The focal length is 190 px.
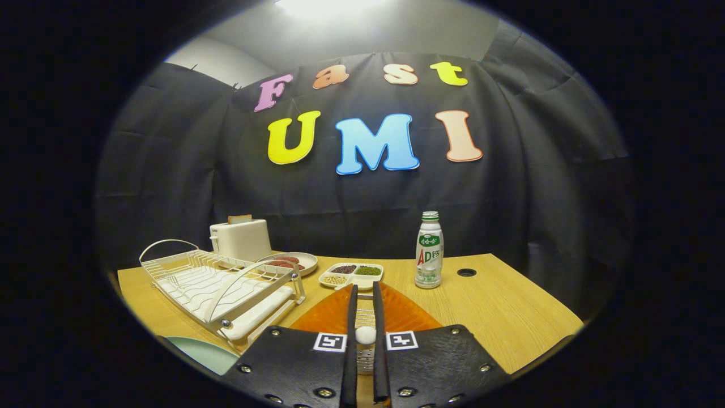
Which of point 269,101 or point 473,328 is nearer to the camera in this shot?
point 473,328

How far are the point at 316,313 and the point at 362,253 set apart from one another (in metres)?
0.649

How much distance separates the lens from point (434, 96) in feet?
2.098

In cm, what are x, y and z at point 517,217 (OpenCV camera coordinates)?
(62.6, 2.8, 59.0)

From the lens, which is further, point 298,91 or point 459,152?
point 298,91

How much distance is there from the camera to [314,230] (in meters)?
0.752

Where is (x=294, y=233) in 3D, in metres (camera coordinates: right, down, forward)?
(-0.320, 0.112, 0.766)

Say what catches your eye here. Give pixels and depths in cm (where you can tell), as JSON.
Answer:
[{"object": "white drink bottle", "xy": [429, 249], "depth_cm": 35.4}, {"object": "orange basket", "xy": [405, 314], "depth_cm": 8.9}, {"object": "spoon", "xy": [365, 335]}, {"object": "pale green plate", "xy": [204, 352]}, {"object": "wooden table", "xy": [510, 317]}, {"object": "white wire dish rack", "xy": [218, 286]}]

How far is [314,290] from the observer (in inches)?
15.03

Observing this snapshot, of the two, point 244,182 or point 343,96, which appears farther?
point 244,182

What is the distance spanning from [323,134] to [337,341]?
81.5 centimetres

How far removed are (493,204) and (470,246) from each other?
0.217 m

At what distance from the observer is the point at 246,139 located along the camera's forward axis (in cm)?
78.1

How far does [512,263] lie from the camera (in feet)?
1.945

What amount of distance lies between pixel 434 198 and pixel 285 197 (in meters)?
0.620

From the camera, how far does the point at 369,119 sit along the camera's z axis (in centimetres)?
68.7

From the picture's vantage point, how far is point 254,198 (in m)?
0.787

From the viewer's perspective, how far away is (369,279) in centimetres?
41.9
